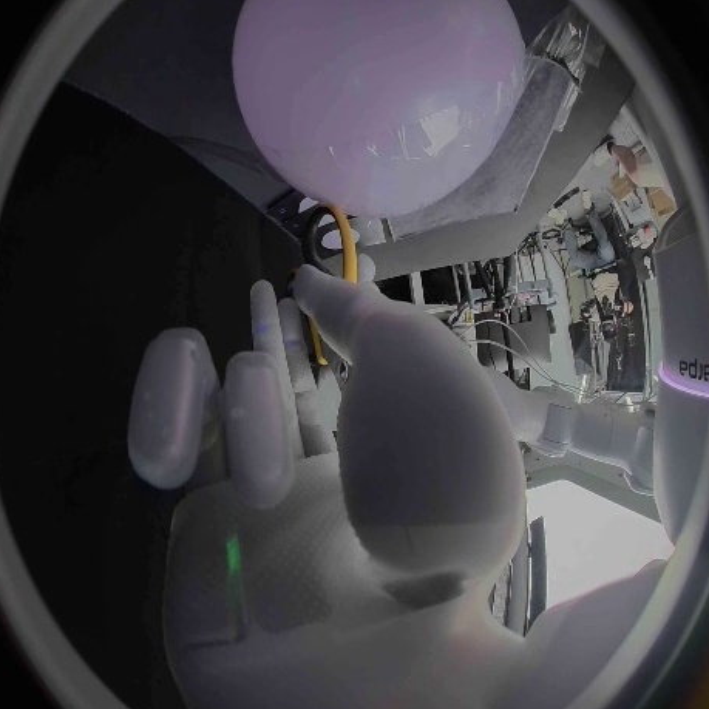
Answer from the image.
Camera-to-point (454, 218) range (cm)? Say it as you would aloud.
thirty-eight centimetres
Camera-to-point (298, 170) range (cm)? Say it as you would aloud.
nine centimetres
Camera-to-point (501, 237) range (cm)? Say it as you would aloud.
forty-four centimetres
